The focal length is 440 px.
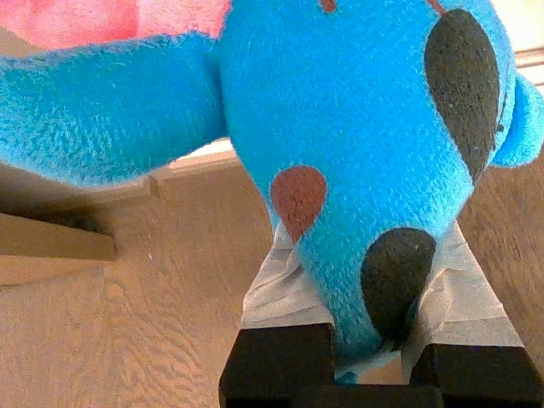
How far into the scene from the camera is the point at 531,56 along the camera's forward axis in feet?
2.627

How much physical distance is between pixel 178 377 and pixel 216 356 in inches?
2.82

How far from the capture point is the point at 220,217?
32.02 inches

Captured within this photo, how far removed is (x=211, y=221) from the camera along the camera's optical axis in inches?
31.98

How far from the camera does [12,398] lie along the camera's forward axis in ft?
2.498

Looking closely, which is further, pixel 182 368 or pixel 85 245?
pixel 182 368

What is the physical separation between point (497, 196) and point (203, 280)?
0.593m

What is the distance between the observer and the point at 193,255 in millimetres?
802

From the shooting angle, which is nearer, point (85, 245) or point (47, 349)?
point (85, 245)

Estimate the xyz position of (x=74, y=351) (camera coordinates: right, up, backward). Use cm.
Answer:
(-32.9, -24.9, -77.4)

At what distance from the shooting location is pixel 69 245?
60.7cm

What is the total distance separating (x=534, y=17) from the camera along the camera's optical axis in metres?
0.808

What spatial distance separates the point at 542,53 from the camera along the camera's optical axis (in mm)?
802

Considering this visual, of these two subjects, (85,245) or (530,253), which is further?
(530,253)

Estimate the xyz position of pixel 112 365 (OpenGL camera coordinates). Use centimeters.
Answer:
(-26.6, -27.4, -77.2)

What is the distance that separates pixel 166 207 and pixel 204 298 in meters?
0.177

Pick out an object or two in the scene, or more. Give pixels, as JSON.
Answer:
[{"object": "blue plush toy", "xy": [360, 119]}]

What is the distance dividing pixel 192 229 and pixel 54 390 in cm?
34.3
